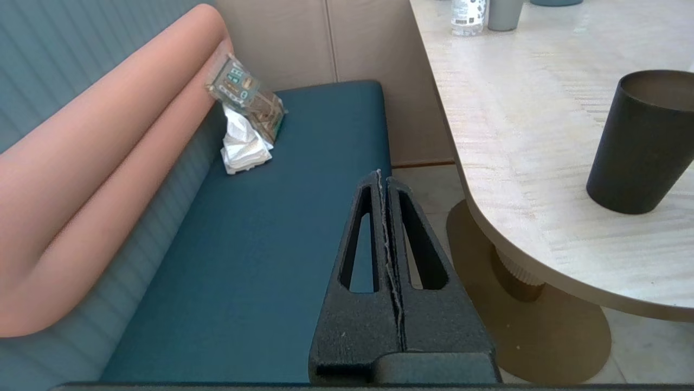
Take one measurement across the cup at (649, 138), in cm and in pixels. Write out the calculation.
Actual size ≈ 13.1 cm
Opposite edges: (627, 213), (671, 70)
Size in pixels = √((671 − 627)² + (213 − 70)²) = 150 px
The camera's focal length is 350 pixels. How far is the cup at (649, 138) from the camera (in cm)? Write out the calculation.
Depth = focal length × actual size ÷ size in pixels = 350 × 13.1 ÷ 150 = 30.6 cm
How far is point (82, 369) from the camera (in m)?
0.580
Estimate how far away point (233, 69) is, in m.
1.085
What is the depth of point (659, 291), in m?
0.277
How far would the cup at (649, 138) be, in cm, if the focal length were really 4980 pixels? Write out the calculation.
Depth = focal length × actual size ÷ size in pixels = 4980 × 13.1 ÷ 150 = 434.9 cm
